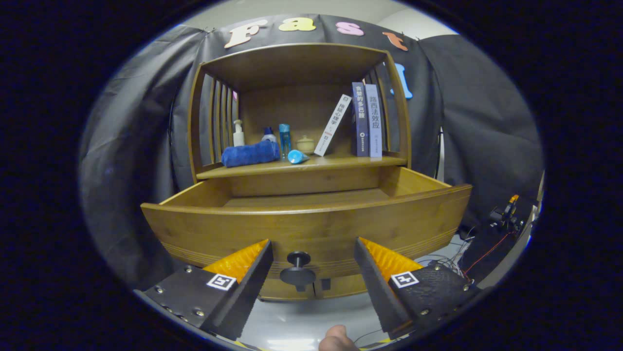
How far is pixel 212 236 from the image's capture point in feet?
0.48

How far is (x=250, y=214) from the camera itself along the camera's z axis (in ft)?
0.46

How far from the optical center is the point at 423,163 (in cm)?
82.3

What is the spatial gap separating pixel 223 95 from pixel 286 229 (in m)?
0.59

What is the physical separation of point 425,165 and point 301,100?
844 mm

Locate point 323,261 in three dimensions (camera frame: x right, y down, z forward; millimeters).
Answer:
(9, 102, 159)

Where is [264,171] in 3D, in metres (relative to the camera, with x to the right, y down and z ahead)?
(-0.108, -0.025, 0.328)

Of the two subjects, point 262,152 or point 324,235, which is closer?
point 324,235

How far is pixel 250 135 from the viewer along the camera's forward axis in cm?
62.7

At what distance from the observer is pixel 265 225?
14.3cm

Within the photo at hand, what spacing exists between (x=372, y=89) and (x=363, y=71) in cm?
18.7

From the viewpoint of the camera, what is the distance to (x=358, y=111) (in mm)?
413

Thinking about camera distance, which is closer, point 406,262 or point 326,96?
point 406,262

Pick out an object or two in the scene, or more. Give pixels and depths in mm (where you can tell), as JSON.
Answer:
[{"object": "blue bottle", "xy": [284, 138], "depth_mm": 570}, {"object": "countertop", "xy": [336, 162], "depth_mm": 370}, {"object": "top board", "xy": [292, 61]}, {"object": "rolled blue towel", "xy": [249, 153], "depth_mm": 406}, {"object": "small blue tube", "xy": [296, 157], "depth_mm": 345}, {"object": "white pump bottle", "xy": [238, 133], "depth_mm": 531}]

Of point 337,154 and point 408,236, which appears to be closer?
point 408,236

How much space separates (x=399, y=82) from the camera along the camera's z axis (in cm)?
29.4

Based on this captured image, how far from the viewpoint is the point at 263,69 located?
39.1 cm

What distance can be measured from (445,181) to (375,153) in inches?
34.69
